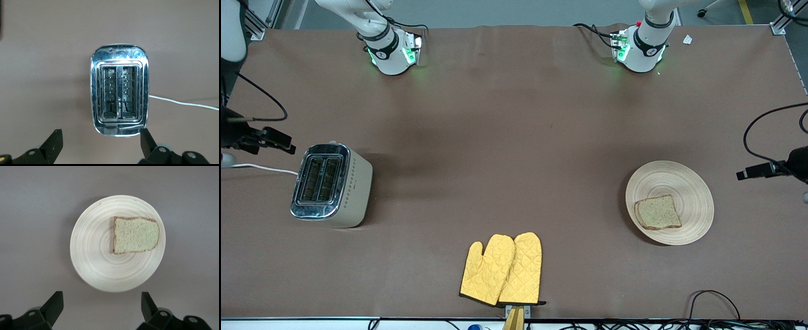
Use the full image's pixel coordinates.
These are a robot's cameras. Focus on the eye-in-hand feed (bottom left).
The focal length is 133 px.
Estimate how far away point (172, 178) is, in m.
0.426
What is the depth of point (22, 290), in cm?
39.7
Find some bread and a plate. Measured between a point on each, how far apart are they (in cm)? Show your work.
Bread: at (136, 235), depth: about 40.9 cm
Plate: at (95, 252), depth: about 41.5 cm
Difference across the image: about 13.6 cm
Depth difference = 41.5 - 40.9 = 0.6 cm
Distance = sqrt(difference across the image^2 + depth difference^2) = sqrt(13.6^2 + 0.6^2) = 13.6 cm
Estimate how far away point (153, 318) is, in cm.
9.9
